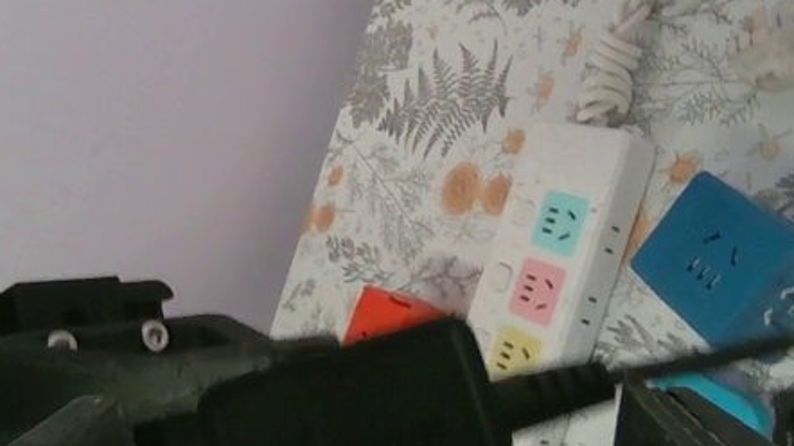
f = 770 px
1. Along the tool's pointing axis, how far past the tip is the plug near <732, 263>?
around 21.2 centimeters
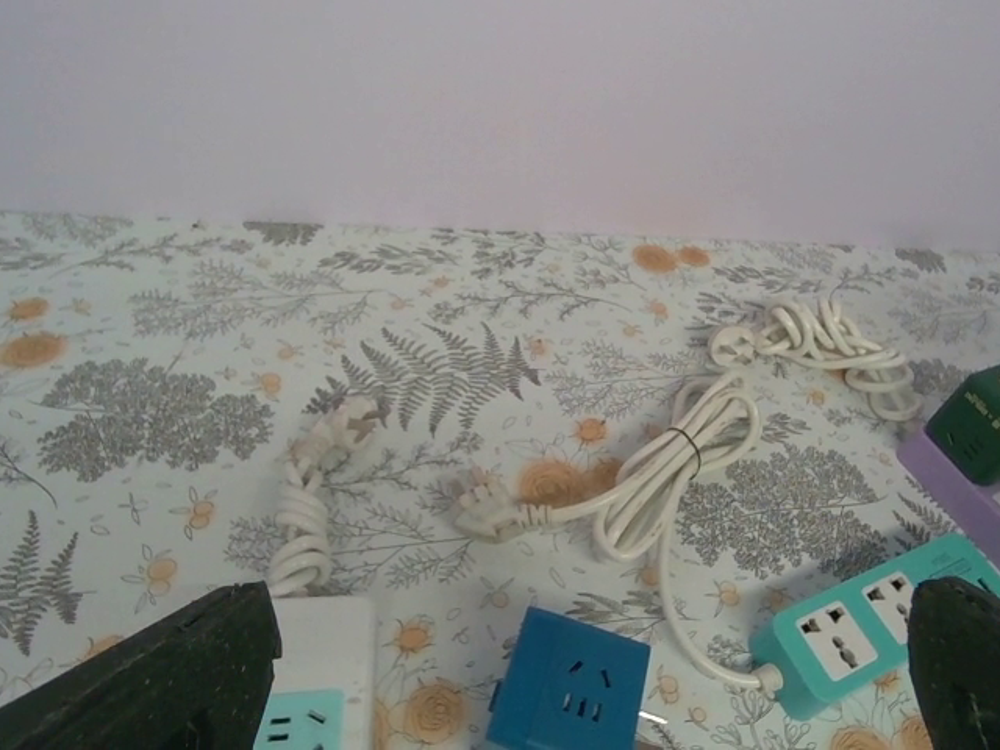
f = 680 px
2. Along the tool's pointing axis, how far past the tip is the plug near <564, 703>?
around 12.3 centimeters
